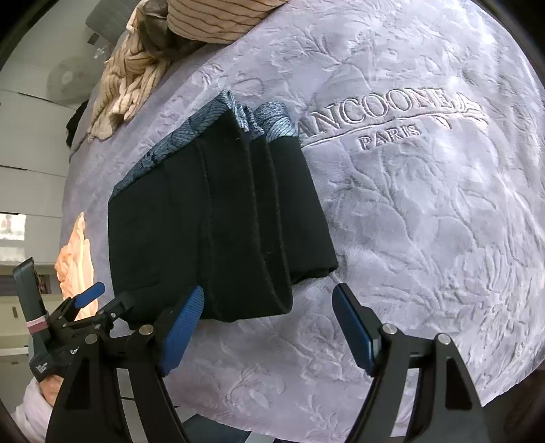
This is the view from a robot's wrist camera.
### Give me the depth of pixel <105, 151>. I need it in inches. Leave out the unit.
15.7

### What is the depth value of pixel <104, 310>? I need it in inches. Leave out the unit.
6.0

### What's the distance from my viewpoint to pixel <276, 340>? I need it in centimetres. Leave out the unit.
16.0

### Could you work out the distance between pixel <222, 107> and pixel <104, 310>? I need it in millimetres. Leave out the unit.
224

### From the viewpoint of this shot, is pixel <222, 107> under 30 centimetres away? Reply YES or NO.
YES

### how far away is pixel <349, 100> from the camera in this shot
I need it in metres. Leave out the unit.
0.160

